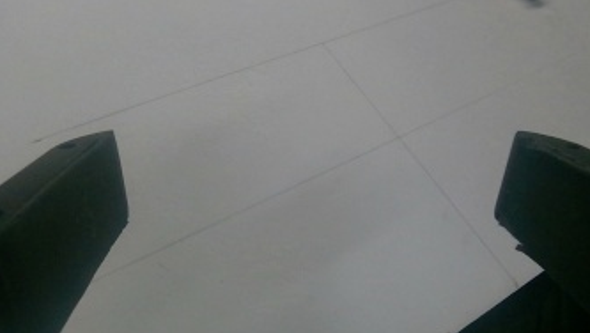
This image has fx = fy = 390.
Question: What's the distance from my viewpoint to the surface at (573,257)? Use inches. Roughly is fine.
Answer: The range from the camera to the surface at (573,257) is 3 in.

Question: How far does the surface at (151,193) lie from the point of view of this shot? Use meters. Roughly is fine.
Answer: Relative to the camera, the surface at (151,193) sits at a depth of 0.21 m.

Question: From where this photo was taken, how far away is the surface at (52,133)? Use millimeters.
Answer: The surface at (52,133) appears at a camera distance of 220 mm.

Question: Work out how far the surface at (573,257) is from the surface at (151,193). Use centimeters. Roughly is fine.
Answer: In the real scene, the surface at (573,257) and the surface at (151,193) are separated by 19 cm, point to point.

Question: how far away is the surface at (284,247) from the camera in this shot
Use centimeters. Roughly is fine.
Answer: The surface at (284,247) has a depth from the camera of 20 cm.

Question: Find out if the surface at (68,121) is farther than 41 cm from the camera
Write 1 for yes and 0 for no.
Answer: 0

